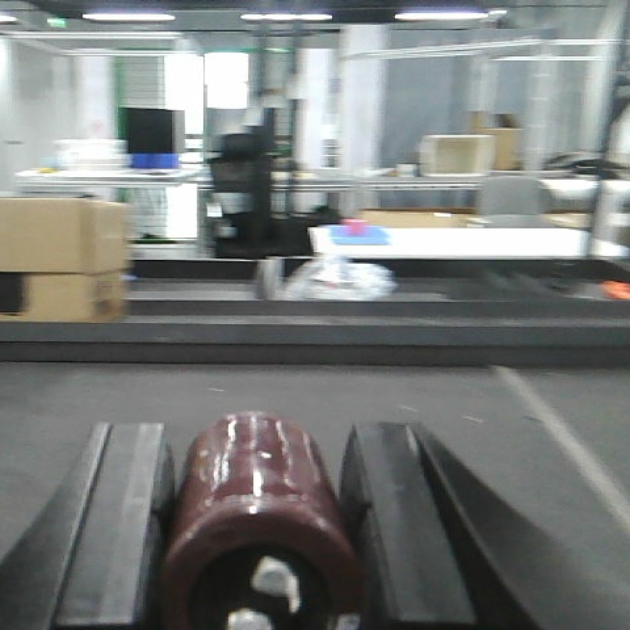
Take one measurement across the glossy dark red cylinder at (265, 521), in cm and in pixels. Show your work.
True span ≈ 2.3 cm
Endpoints: (173, 521), (341, 521)
Apparent span = 341 − 173 = 168 px
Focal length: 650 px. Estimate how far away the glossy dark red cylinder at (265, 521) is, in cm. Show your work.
Depth = focal length × true span ÷ apparent span = 650 × 2.3 ÷ 168 = 8.9 cm
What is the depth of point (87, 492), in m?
0.089
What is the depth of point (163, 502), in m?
0.091
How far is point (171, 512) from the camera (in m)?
0.092
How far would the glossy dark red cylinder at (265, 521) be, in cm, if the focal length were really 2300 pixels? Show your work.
Depth = focal length × true span ÷ apparent span = 2300 × 2.3 ÷ 168 = 31.5 cm
